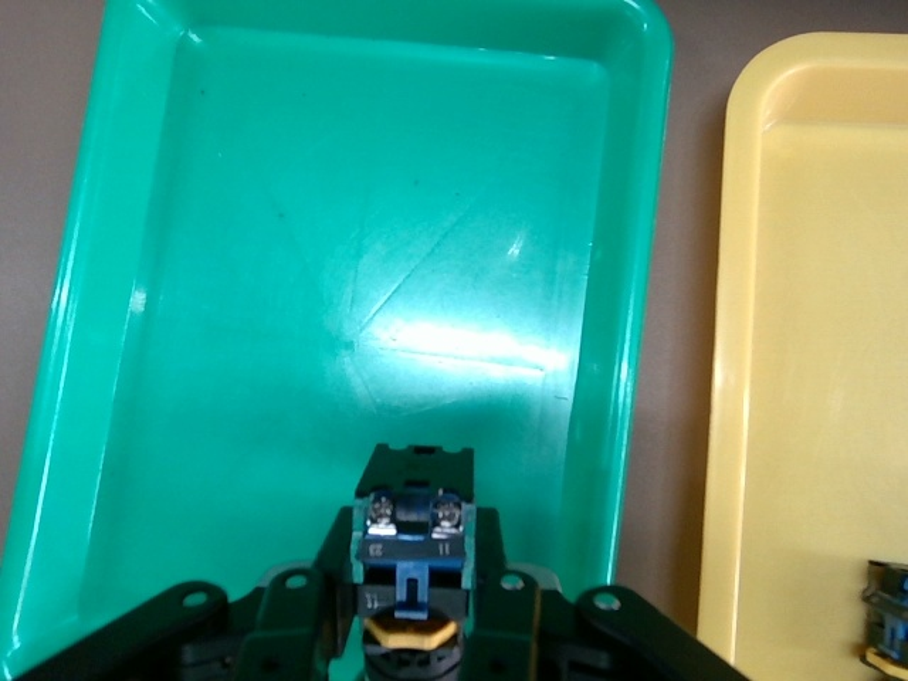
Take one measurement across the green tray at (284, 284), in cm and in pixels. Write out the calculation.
Real size ~ 25.1 cm
Edge pixels: (44, 340), (639, 340)
Size in pixels = 639 - 44 = 595 px
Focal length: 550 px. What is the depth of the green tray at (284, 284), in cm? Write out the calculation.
Depth = focal length * real size / size in pixels = 550 * 25.1 / 595 = 23.2 cm
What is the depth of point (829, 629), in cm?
23.0
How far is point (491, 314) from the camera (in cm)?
24.8
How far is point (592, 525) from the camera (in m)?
0.223
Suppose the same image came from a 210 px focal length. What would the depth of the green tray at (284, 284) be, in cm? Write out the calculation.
Depth = focal length * real size / size in pixels = 210 * 25.1 / 595 = 8.9 cm
